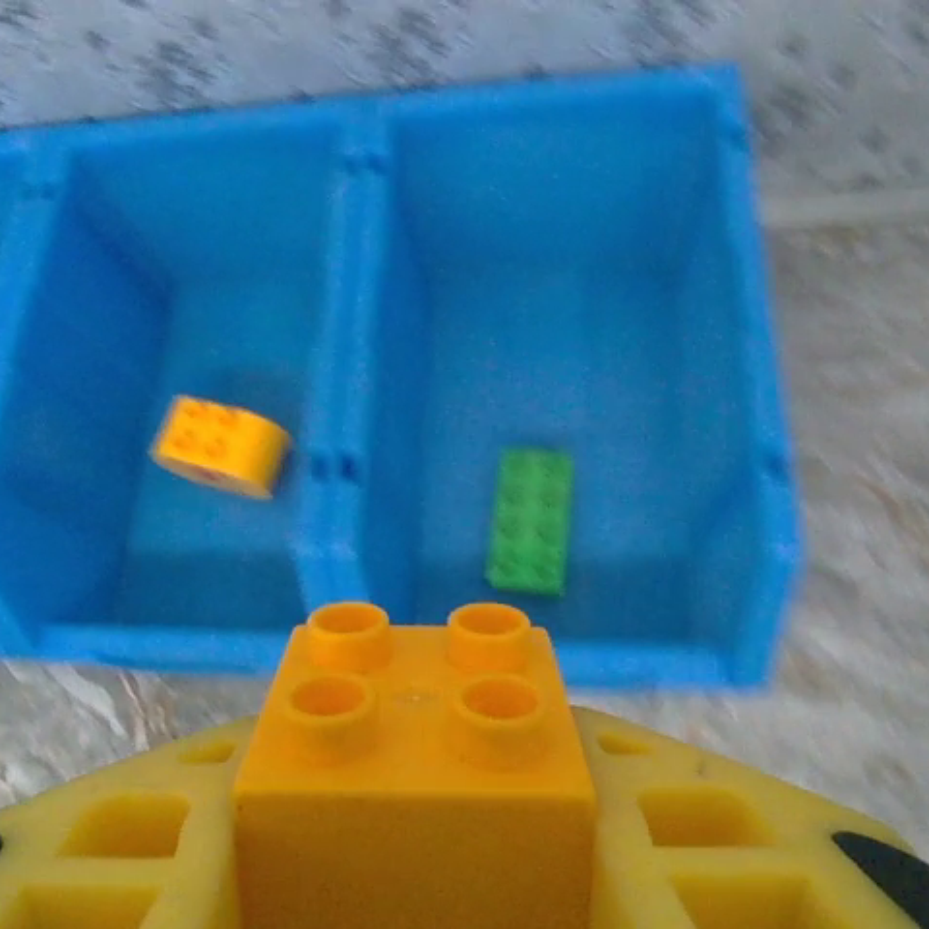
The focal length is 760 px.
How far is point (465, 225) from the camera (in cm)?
38.0
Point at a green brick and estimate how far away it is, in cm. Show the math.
Position in the image: (527, 562)
Edges: (524, 590), (539, 450)
Span in pixels = sqrt((539 - 524)^2 + (590 - 450)^2) = 141 px
True span ≈ 6.6 cm
Depth = focal length * true span / span in pixels = 760 * 6.6 / 141 = 35.6 cm
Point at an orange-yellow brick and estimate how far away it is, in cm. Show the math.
Position in the image: (415, 788)
Edges: (240, 766), (587, 766)
Span in pixels = 587 - 240 = 347 px
True span ≈ 3.0 cm
Depth = focal length * true span / span in pixels = 760 * 3.0 / 347 = 6.6 cm
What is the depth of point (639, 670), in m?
0.279
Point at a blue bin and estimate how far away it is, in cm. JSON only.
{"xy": [440, 279], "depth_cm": 41.4}
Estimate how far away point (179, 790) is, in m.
0.071
